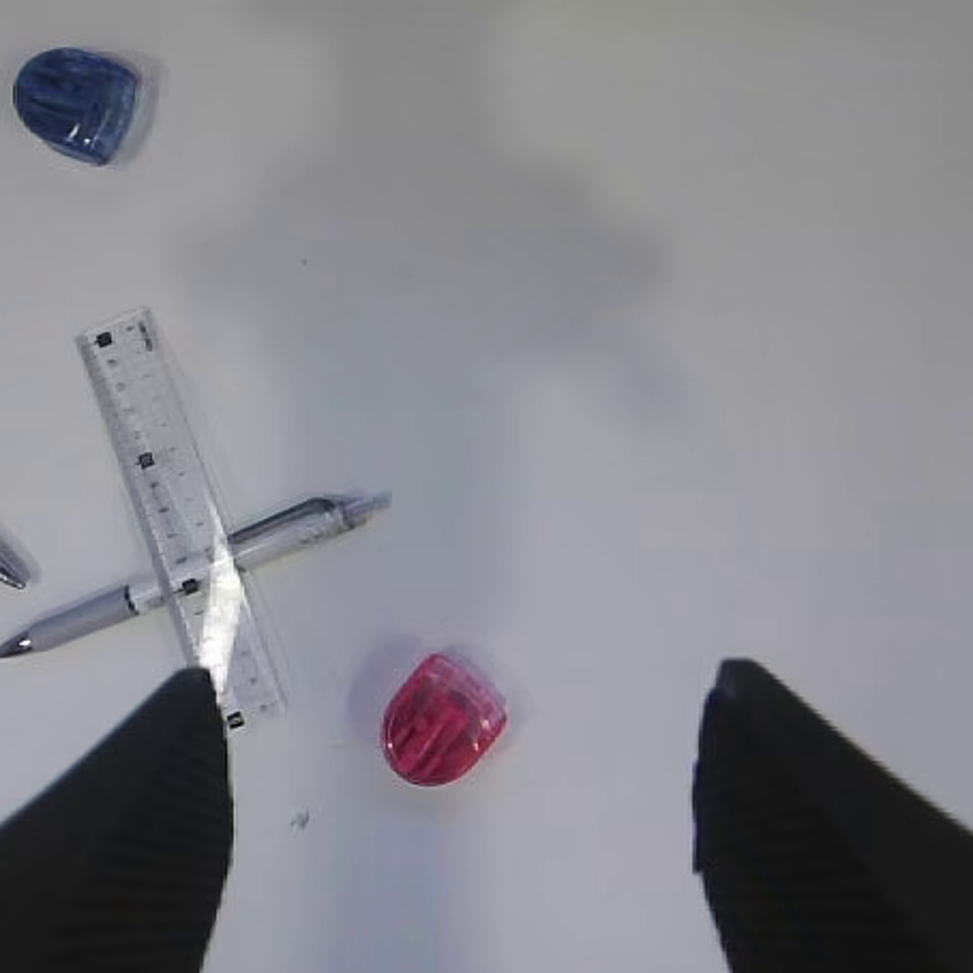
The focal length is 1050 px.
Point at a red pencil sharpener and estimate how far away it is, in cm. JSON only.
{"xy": [442, 719], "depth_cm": 36.5}
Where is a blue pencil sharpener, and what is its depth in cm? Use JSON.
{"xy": [78, 103], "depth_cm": 38.7}
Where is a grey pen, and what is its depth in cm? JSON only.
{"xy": [279, 534], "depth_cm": 37.9}
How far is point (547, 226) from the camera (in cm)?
38.7
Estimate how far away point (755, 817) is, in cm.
9.9
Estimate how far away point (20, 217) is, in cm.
40.1
